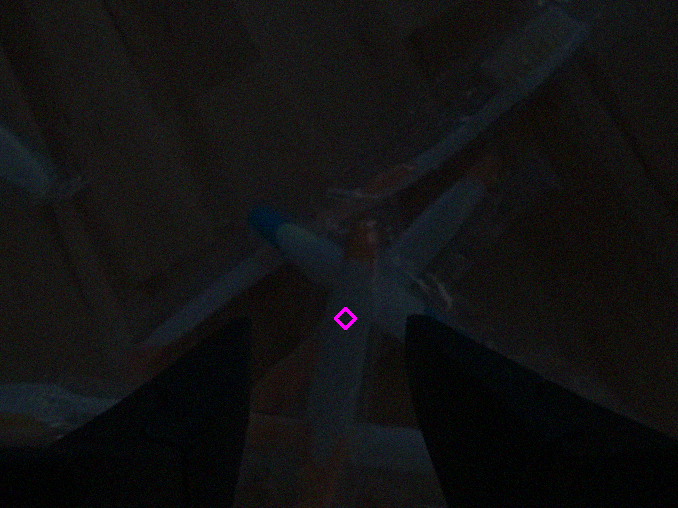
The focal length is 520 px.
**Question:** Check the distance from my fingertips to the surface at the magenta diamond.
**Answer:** Roughly 0.043 metres.

